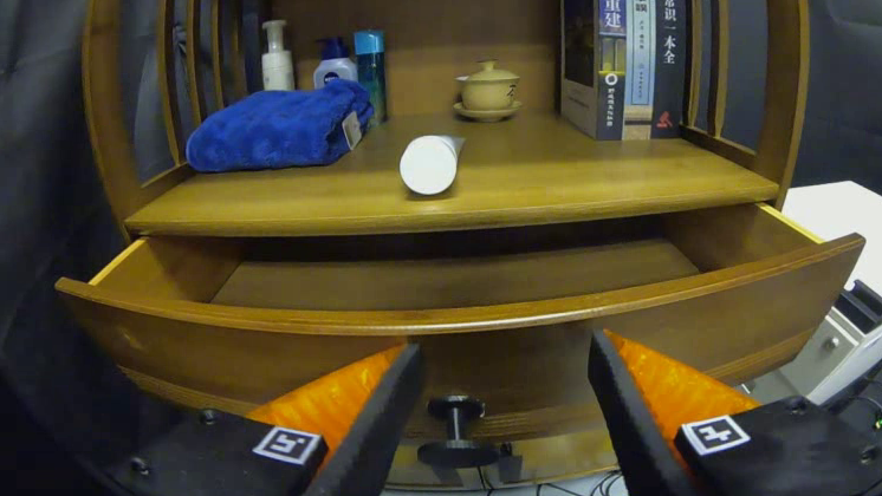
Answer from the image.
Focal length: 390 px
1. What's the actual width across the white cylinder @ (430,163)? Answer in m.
0.039 m
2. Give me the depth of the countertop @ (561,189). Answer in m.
0.273 m
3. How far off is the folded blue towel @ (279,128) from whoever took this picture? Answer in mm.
315 mm
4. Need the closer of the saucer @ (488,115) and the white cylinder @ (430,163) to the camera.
the white cylinder
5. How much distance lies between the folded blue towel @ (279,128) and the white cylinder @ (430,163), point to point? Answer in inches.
7.0 in
